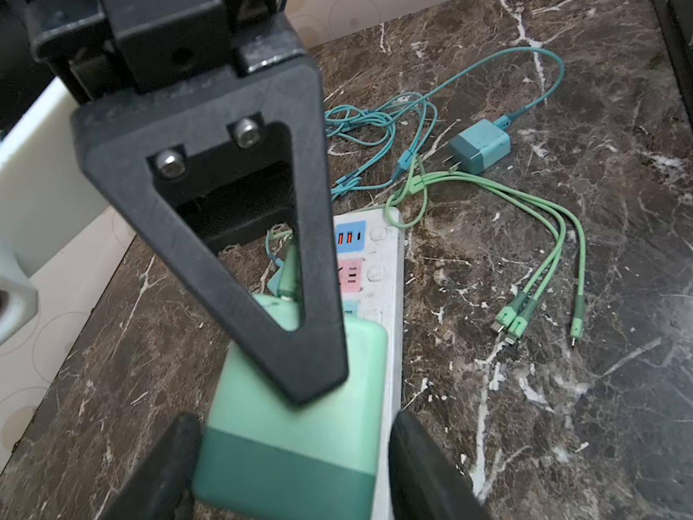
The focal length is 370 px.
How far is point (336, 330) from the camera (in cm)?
8.7
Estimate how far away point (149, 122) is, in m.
0.093
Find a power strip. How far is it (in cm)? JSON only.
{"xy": [370, 242], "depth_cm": 36.6}
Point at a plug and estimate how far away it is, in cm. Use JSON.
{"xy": [480, 146], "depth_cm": 37.0}
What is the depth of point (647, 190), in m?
0.301
